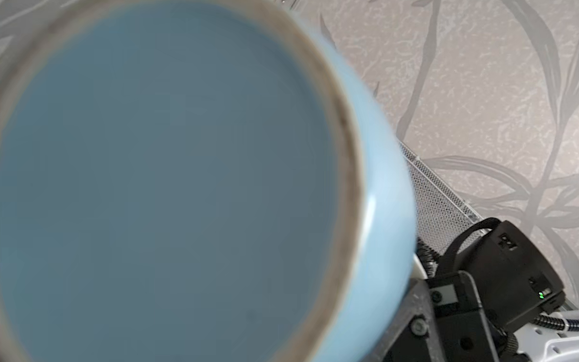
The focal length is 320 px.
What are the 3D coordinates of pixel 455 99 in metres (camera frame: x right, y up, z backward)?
(0.352, 0.158, -0.662)

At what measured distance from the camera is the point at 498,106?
2.075 ft

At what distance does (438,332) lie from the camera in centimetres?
15.4

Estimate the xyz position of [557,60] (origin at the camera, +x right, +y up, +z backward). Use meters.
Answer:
(0.513, 0.215, -0.586)

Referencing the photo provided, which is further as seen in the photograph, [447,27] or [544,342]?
[447,27]

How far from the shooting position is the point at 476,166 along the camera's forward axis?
0.660 m

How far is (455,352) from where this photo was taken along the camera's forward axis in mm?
150

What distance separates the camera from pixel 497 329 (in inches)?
7.94

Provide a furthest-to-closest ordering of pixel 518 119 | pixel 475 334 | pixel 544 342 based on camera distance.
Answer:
pixel 518 119 > pixel 544 342 > pixel 475 334

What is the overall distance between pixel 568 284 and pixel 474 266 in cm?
63.3

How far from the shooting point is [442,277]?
0.165 m

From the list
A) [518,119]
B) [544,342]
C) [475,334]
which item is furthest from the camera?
[518,119]

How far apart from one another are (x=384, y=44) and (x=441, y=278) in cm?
63.8

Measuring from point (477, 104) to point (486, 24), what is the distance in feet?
0.465

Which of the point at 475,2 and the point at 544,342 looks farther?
the point at 475,2

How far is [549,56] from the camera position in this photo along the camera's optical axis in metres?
0.590

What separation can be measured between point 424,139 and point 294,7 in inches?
15.86

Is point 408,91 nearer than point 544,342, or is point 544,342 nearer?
point 544,342

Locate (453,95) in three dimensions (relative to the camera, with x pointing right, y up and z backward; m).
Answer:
(0.347, 0.166, -0.663)

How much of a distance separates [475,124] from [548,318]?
1.549 ft

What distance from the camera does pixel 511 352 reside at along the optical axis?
8.80 inches

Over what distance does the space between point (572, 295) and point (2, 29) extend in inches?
40.29

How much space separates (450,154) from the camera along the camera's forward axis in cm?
67.7
